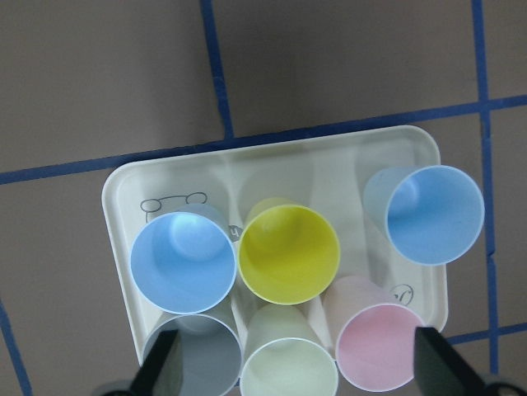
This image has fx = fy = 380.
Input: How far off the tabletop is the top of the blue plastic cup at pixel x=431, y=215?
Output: 0.09m
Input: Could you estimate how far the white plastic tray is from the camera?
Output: 0.35m
